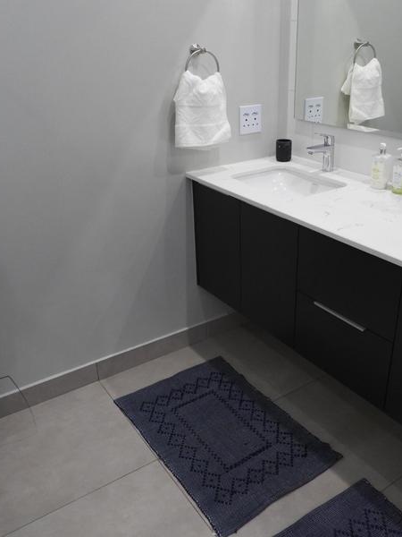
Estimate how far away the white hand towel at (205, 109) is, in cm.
212.0
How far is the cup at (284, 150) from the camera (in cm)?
243.5
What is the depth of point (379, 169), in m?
1.969
